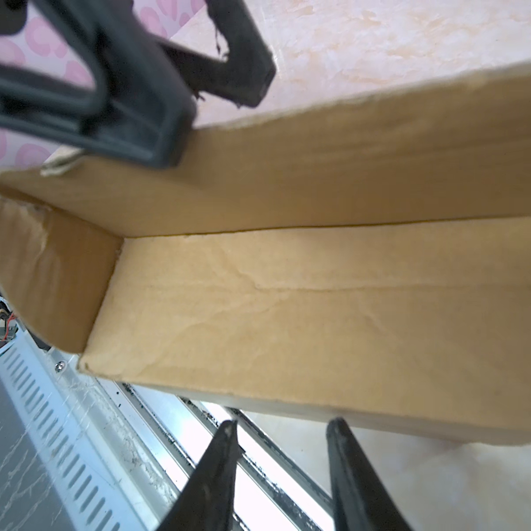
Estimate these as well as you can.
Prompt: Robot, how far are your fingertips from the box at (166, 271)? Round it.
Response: around 7 cm

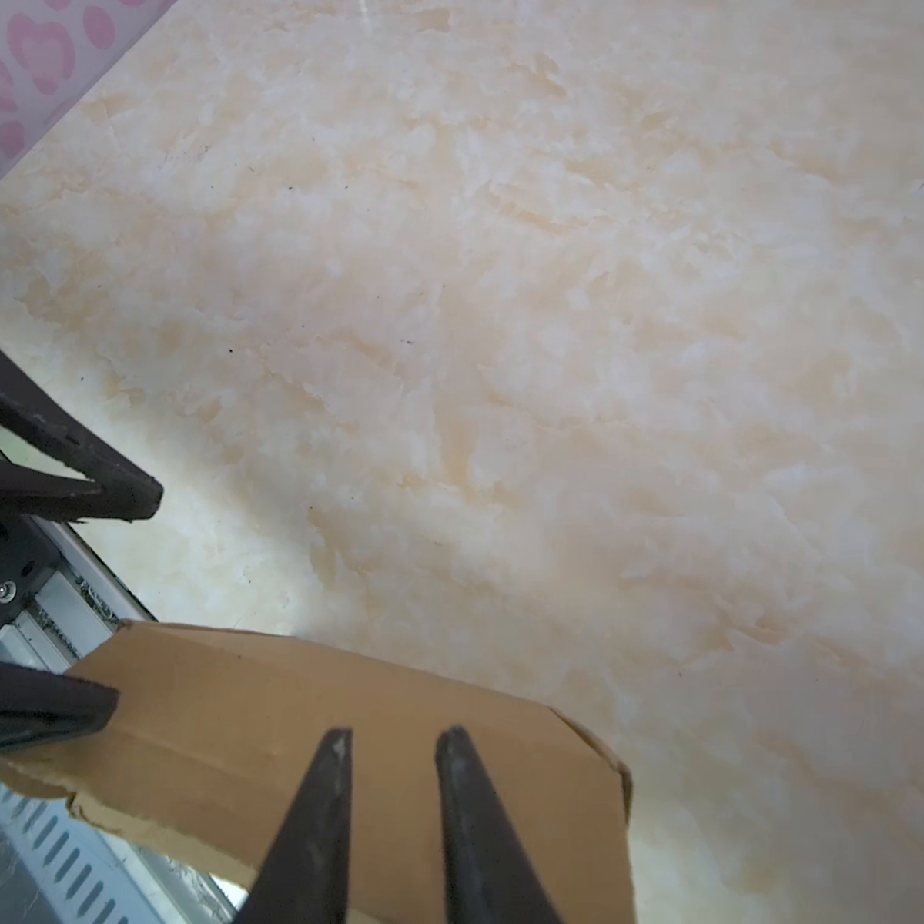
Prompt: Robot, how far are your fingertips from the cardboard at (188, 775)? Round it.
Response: around 5 cm

